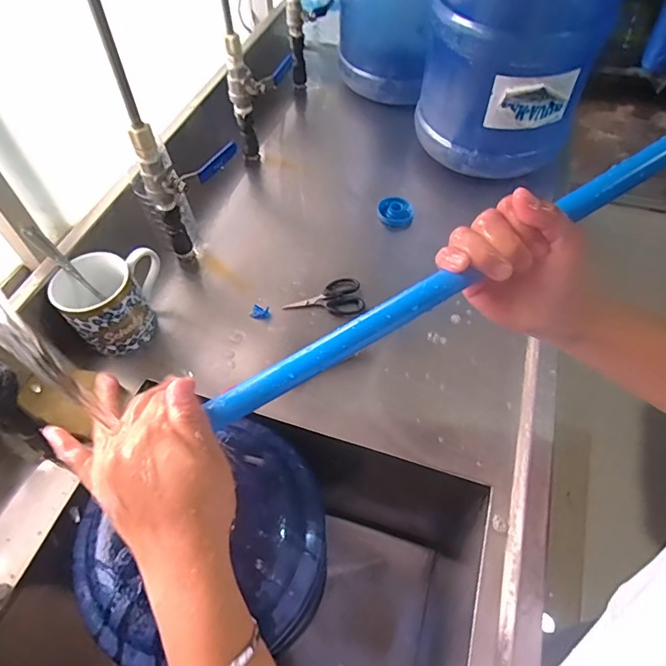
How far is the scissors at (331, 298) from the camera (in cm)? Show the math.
Edge pixels: (281, 308), (365, 308)
True size across the line of sight ≈ 11.5 cm
Apparent size = 365 - 281 = 84 px
Focal length ≈ 470 px
Depth = focal length · true size / apparent size = 470 · 11.5 / 84 = 64.3 cm
